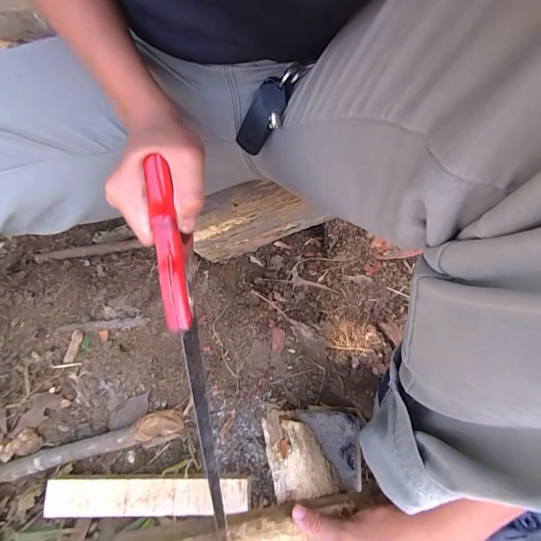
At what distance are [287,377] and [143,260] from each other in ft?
1.16

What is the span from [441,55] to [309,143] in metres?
0.16

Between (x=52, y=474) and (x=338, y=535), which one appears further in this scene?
(x=52, y=474)

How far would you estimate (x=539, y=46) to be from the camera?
0.07m

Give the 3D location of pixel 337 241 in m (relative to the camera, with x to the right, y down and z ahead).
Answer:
(0.122, -0.052, 0.611)

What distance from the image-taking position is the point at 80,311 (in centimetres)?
60.8

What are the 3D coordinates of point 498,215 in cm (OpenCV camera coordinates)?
(5.9, -1.4, 8.8)

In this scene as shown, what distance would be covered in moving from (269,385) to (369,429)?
256mm

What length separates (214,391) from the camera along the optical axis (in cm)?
53.2

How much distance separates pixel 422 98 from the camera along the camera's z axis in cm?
10.9

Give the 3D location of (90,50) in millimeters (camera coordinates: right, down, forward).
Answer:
(-146, -178, 274)

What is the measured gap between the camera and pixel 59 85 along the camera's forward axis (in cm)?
33.5

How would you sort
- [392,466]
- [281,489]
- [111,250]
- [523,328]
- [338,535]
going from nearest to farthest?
[523,328] < [392,466] < [338,535] < [281,489] < [111,250]

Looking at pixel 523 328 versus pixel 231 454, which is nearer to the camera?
pixel 523 328

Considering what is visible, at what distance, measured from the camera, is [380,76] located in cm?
14.0

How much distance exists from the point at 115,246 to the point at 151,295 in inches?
6.14

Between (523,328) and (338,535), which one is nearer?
(523,328)

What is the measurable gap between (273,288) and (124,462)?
356mm

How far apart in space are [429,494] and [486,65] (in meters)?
0.27

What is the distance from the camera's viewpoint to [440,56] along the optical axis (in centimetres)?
10.0

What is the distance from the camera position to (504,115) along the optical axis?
75mm

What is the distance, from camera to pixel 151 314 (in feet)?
1.92

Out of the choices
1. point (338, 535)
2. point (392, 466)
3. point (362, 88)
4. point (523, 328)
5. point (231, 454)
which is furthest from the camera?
point (231, 454)
